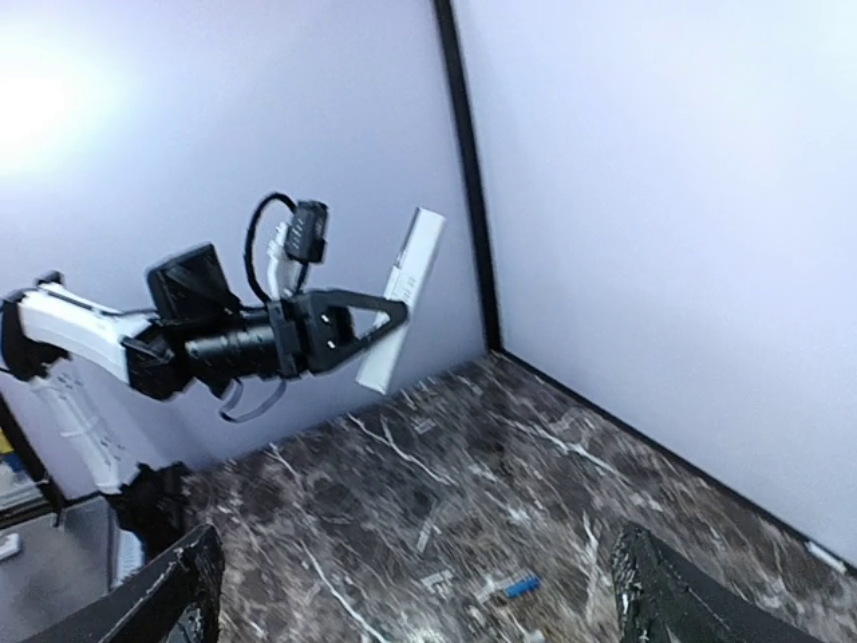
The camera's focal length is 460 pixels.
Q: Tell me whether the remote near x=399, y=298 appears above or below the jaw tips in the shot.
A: above
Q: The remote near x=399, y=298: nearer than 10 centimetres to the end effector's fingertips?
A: no
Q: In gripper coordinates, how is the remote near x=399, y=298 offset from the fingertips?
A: 1.4 centimetres left, then 5.2 centimetres down, then 27.4 centimetres forward
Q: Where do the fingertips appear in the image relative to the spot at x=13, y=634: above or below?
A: above
